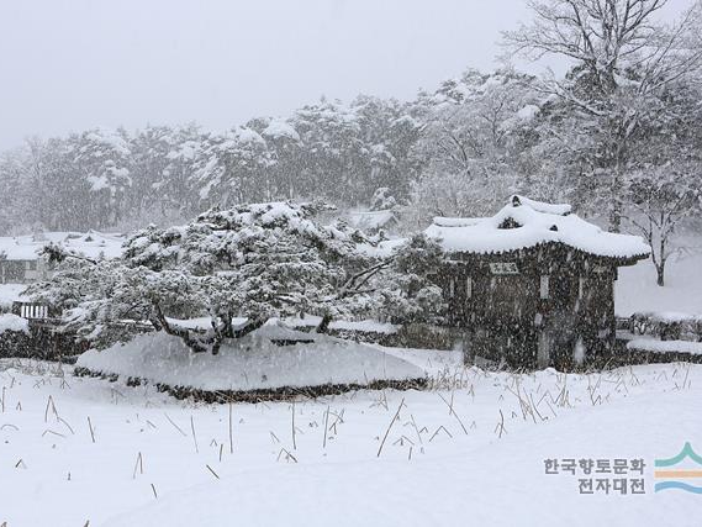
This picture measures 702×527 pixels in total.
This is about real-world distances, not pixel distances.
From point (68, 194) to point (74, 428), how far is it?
59671mm

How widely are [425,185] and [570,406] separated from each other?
23.4 meters

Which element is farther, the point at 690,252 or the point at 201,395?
the point at 690,252

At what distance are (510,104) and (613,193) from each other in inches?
351

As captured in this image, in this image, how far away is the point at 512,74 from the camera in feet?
90.9

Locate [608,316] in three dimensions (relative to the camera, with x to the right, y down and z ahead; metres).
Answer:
(6.96, 1.43, 17.10)

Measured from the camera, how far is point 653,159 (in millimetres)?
25682

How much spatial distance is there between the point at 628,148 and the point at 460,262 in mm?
12824

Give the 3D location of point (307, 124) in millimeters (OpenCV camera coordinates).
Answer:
(-3555, -11492, 52510)

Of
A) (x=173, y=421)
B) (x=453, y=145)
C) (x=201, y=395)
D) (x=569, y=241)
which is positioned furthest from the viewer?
(x=453, y=145)

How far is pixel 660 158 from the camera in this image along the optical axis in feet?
83.6

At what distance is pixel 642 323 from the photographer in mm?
17244

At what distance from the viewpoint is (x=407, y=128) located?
49.9 m

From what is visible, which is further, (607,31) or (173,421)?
(607,31)

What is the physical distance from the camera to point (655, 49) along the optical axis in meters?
25.0

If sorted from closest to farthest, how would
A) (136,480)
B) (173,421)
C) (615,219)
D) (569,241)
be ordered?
(136,480) → (173,421) → (569,241) → (615,219)

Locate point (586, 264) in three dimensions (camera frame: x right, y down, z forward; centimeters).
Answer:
(584, 3, 1572)

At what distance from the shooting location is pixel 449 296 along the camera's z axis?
58.0 ft

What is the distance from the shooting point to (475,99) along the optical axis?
107ft

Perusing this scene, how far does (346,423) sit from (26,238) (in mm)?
50882

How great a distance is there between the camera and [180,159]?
188ft

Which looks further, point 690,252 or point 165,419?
point 690,252

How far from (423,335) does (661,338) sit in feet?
20.6
